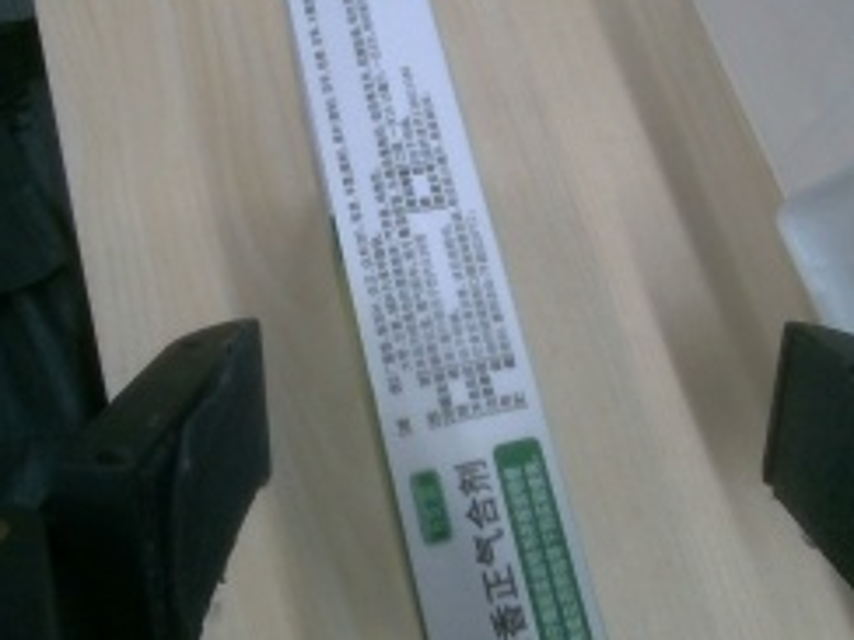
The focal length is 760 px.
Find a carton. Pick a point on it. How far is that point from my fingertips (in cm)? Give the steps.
Where the fingertips would meet: at (506, 358), depth ≈ 11.2 cm
Carton: at (453, 330), depth ≈ 12.8 cm
Ahead = object depth - fingertip depth = 12.8 - 11.2 = 1.6 cm
Right of the fingertips ≈ -0.8 cm
Down from the fingertips ≈ -0.4 cm
Total distance = √(ahead² + right² + down²) = √(1.6² + (-0.8)² + (-0.4)²) = 1.8 cm
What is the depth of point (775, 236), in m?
0.241
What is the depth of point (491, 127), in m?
0.242
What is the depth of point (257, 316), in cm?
21.8
